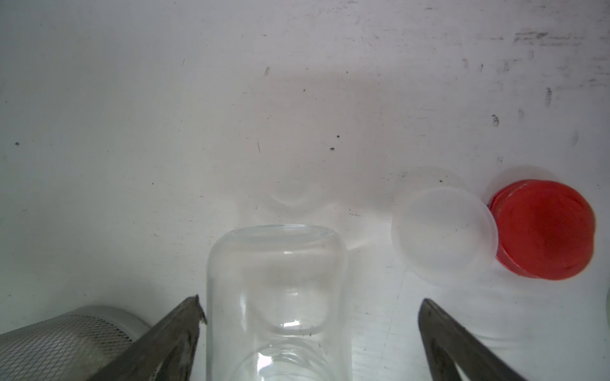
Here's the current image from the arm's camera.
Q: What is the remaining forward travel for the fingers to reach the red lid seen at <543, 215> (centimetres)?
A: 6.2 cm
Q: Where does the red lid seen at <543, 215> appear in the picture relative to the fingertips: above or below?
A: Above
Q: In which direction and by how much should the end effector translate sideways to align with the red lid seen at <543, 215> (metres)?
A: Right 0.160 m
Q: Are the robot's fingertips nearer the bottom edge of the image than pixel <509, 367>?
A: No
